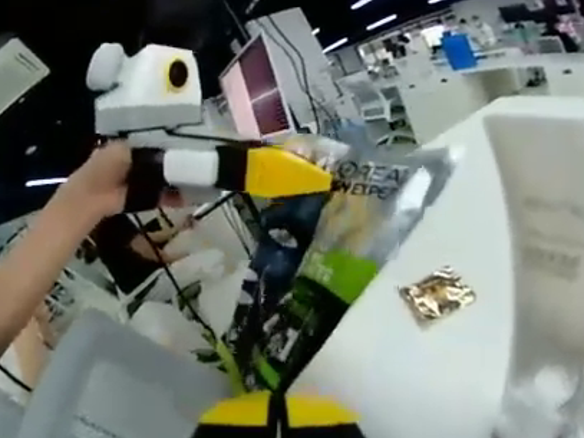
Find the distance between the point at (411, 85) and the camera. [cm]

261.9 centimetres.

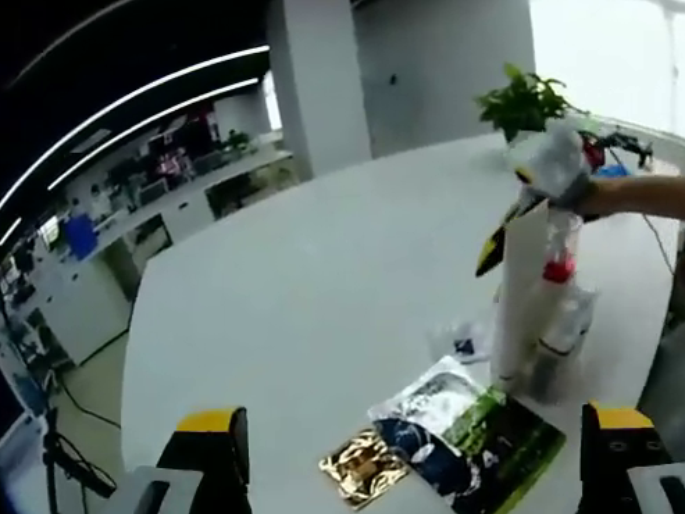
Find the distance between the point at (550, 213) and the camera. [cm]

19.3 centimetres.

